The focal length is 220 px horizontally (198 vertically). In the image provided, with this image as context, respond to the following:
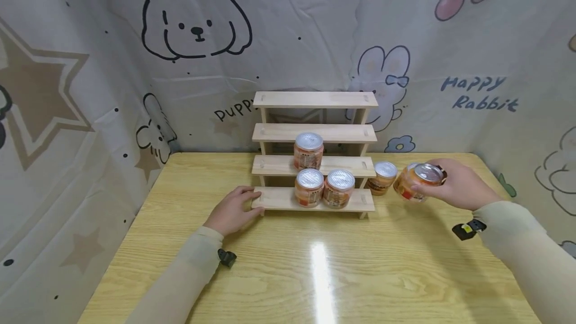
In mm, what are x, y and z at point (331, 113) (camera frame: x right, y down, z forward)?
(121, -153, 621)

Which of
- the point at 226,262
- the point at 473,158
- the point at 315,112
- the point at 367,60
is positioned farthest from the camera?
the point at 473,158

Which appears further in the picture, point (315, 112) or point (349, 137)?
point (315, 112)

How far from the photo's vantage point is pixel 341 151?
0.721 metres

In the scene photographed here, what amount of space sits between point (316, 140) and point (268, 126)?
0.480 feet

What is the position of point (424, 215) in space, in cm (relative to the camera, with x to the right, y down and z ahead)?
(34.8, 14.9, 56.5)

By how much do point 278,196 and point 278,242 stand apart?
0.396ft

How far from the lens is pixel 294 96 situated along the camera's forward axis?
1.802 ft

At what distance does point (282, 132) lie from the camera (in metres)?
0.549

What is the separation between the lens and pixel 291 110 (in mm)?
617

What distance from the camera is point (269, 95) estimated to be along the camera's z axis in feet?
1.821

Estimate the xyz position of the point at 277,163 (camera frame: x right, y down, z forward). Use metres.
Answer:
(-0.028, 0.003, 0.547)

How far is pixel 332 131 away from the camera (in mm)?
546

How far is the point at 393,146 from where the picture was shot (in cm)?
71.5

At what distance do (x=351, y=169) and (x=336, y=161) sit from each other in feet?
0.141

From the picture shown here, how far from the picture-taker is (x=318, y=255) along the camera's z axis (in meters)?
0.499

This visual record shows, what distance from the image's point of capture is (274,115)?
0.629 m

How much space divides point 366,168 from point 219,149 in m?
0.476

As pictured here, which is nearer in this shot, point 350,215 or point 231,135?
point 350,215

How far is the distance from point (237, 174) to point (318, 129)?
0.292m

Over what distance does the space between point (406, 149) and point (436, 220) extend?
269 millimetres

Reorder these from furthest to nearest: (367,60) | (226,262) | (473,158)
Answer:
(473,158), (367,60), (226,262)

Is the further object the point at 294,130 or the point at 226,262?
the point at 294,130
